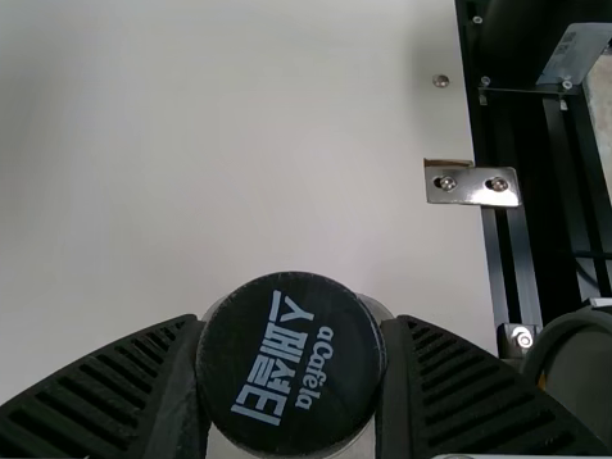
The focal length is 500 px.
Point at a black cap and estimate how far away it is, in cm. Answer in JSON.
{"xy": [291, 359], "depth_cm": 10.5}
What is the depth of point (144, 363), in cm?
10.4
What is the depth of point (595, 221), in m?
0.372
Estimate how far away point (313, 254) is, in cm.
34.2
